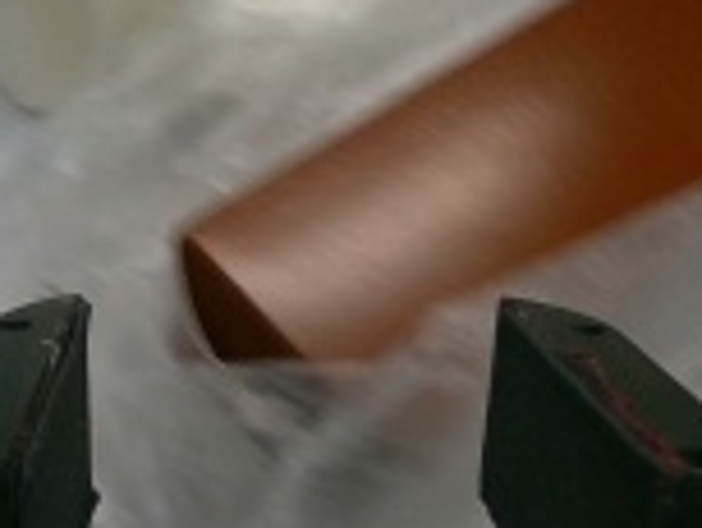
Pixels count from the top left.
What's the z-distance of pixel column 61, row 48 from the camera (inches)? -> 8.0 inches
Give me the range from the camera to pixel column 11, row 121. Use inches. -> 8.9 inches
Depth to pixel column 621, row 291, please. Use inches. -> 6.2 inches
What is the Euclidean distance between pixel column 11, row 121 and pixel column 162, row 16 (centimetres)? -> 5.0 centimetres
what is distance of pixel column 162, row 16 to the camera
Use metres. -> 0.201 metres
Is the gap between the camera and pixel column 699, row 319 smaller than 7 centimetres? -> No
